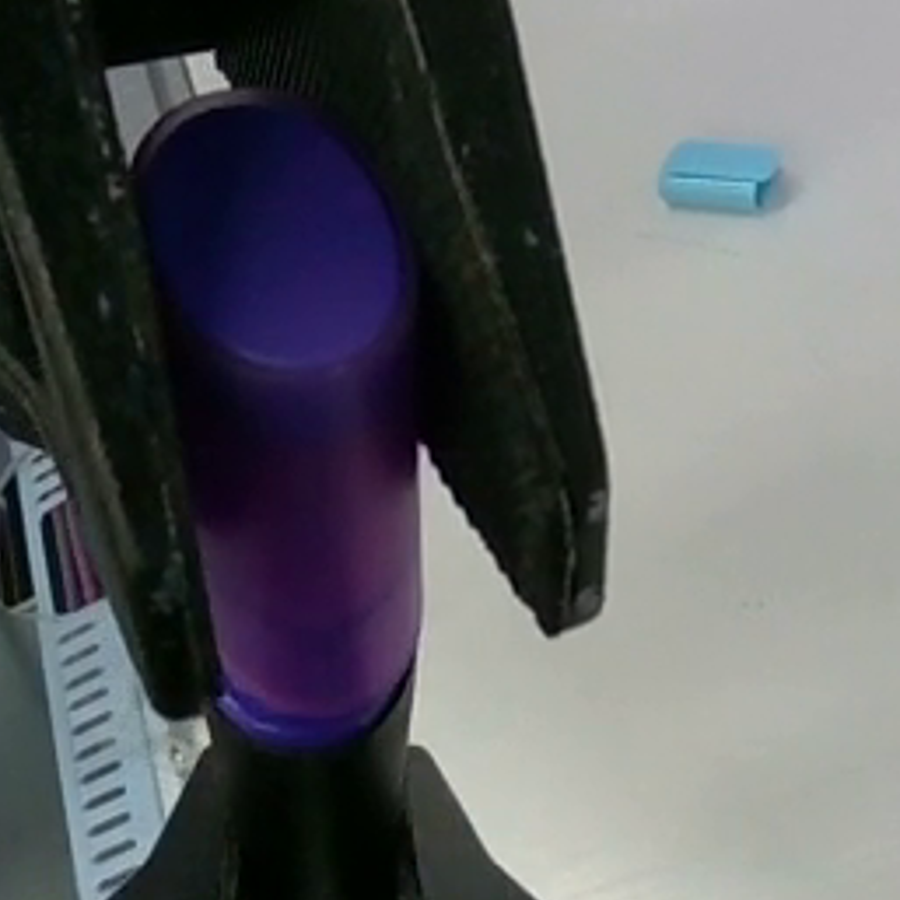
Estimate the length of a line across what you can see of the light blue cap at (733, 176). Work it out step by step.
True size ≈ 4.2 cm
Edges: (663, 176), (779, 176)
Size in pixels = 779 - 663 = 116 px
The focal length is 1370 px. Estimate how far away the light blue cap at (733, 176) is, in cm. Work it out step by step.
Distance = focal length × true size / size in pixels = 1370 × 4.2 / 116 = 49.6 cm
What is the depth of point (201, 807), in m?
0.124
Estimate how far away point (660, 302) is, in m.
0.506
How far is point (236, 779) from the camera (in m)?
0.106
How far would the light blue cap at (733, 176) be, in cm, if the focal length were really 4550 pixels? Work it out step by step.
Distance = focal length × true size / size in pixels = 4550 × 4.2 / 116 = 164.7 cm
